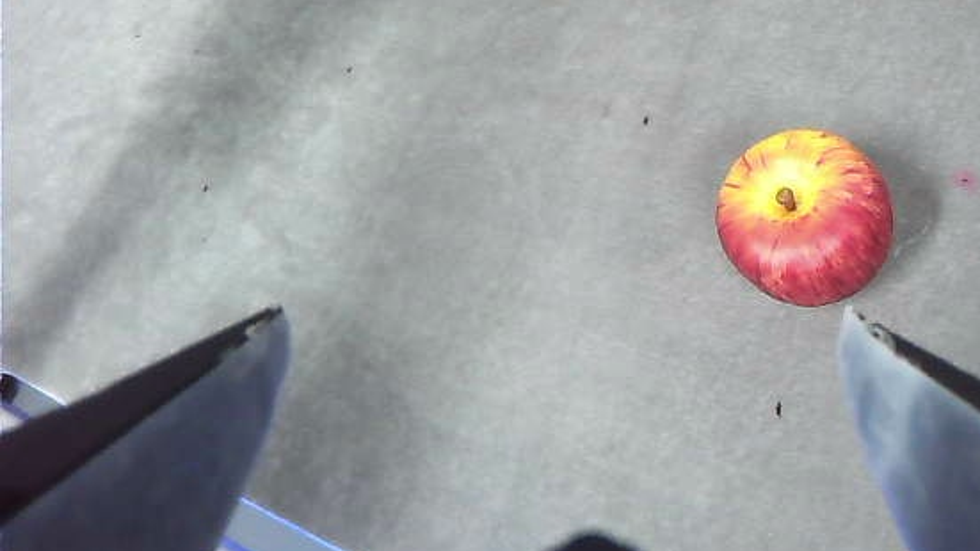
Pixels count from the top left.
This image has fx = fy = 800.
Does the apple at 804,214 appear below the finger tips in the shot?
No
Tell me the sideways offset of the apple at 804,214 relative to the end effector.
Right 8.9 centimeters
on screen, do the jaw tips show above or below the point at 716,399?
Above
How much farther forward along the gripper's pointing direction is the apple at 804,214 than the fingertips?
17.8 centimeters
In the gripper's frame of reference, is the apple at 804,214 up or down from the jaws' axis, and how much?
Down 5.8 centimeters
